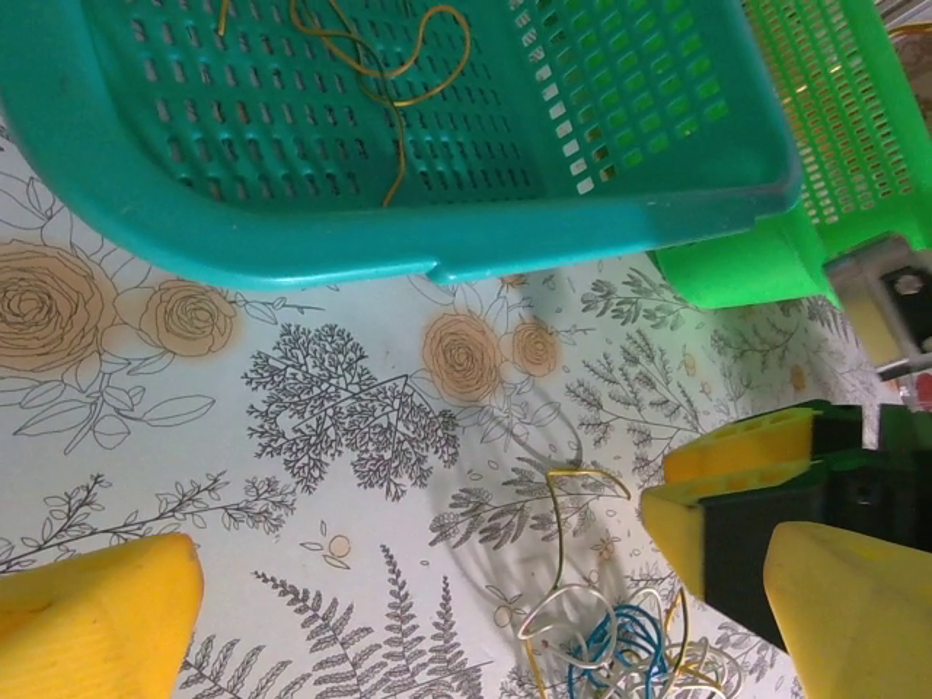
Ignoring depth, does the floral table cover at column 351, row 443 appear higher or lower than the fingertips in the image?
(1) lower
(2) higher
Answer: (2) higher
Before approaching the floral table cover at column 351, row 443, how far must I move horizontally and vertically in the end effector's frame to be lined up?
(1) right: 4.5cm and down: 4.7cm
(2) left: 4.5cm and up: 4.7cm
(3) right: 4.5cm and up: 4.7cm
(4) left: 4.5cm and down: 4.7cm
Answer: (4) left: 4.5cm and down: 4.7cm
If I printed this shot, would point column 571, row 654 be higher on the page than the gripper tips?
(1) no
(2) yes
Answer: (1) no
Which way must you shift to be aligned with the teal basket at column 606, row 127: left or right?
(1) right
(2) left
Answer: (1) right
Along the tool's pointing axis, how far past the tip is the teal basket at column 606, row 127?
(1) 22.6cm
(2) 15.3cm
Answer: (1) 22.6cm
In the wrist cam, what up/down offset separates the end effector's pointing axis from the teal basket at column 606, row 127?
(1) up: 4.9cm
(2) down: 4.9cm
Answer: (1) up: 4.9cm
